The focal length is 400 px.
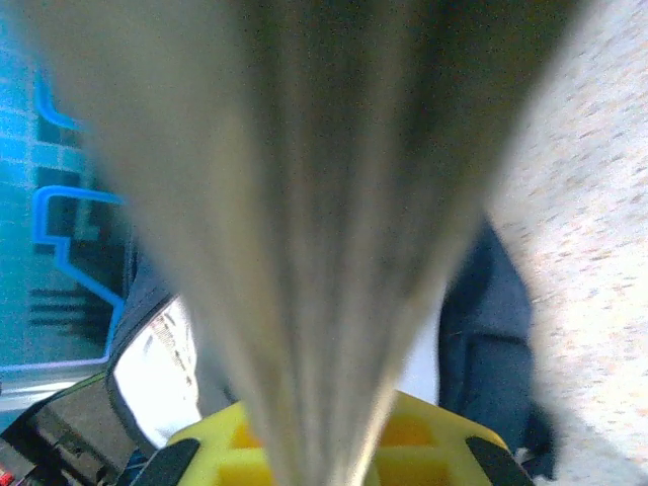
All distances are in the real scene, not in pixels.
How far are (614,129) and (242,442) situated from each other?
0.835 feet

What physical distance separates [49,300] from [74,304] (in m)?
0.042

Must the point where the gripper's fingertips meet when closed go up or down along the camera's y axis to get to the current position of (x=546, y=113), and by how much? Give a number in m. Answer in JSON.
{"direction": "up", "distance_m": 0.121}

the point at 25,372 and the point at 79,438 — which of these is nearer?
the point at 79,438

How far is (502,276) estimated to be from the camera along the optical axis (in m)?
0.260

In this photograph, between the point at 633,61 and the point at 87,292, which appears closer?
the point at 633,61

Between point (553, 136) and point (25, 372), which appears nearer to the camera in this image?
point (553, 136)

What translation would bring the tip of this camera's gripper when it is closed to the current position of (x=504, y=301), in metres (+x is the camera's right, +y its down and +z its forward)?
(0.114, 0.000, 0.161)

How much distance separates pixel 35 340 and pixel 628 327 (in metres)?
0.947

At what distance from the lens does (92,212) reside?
0.623 metres

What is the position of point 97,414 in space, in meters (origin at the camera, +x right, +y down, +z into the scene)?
(-0.135, 0.099, 0.232)

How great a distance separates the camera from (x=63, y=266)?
0.678 m

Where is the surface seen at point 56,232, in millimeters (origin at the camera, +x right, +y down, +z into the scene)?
(-431, -23, 627)

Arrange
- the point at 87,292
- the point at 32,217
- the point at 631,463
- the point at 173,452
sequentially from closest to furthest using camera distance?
the point at 173,452 < the point at 631,463 < the point at 32,217 < the point at 87,292

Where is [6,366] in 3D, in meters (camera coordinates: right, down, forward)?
(-0.655, 0.244, 0.805)

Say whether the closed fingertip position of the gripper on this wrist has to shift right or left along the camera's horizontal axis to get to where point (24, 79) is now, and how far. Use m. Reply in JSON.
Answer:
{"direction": "left", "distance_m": 0.360}

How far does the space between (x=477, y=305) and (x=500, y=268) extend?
0.101 ft

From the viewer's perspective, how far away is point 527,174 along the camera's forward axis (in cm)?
26.1

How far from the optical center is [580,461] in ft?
0.725

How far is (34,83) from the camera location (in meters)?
0.475

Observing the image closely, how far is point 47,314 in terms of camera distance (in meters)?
0.743

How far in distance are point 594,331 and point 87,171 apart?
2.074ft

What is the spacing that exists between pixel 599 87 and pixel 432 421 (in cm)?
24.6

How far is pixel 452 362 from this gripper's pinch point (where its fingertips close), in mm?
176

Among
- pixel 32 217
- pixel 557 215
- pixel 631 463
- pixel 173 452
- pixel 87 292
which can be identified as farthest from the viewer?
pixel 87 292

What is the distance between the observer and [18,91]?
47.5 centimetres

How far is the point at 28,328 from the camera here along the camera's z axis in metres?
0.754
